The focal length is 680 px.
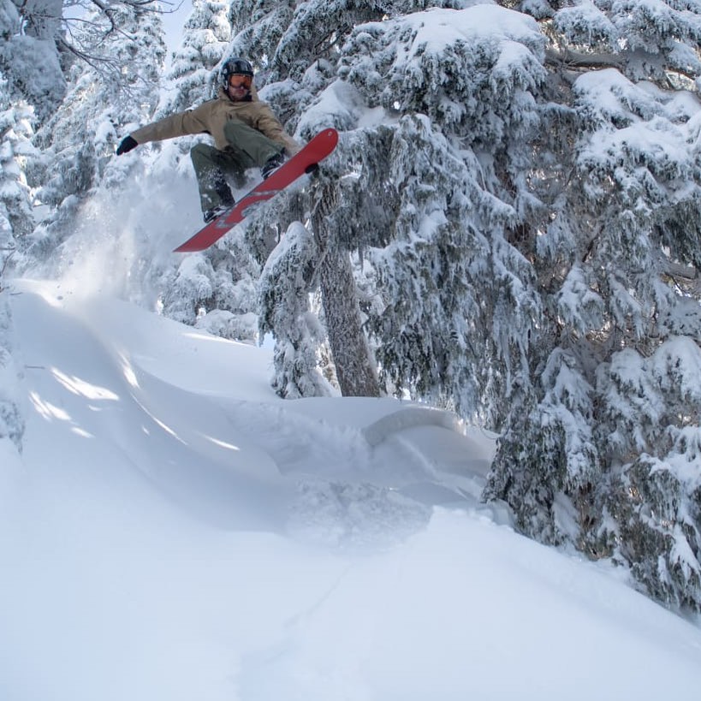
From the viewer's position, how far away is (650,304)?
23.1 feet

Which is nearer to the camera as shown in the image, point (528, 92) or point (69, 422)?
point (69, 422)

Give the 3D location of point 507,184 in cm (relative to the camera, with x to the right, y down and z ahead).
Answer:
(184, -194, 792)

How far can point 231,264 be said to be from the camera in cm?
2025

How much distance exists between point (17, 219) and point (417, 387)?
17981mm

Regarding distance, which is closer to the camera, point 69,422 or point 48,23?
point 69,422

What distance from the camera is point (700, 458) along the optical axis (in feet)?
20.5

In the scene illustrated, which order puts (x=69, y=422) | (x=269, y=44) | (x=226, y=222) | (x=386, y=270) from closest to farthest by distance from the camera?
1. (x=69, y=422)
2. (x=386, y=270)
3. (x=226, y=222)
4. (x=269, y=44)

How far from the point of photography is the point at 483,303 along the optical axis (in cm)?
743

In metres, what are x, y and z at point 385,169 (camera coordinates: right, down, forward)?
(0.41, -2.12, 7.89)

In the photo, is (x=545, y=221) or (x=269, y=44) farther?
(x=269, y=44)

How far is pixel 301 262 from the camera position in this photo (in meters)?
8.96

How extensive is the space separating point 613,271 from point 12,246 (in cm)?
568

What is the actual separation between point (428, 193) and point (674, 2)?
369cm

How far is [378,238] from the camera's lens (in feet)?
27.8

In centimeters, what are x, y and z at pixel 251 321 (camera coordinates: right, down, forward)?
(-292, -86, 1992)

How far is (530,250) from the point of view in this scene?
7.81 meters

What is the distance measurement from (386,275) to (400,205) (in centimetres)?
84

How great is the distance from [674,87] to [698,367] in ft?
11.6

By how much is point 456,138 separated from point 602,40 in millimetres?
1954

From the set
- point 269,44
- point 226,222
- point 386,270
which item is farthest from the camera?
point 269,44

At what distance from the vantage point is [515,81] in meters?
6.93

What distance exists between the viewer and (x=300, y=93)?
909 centimetres
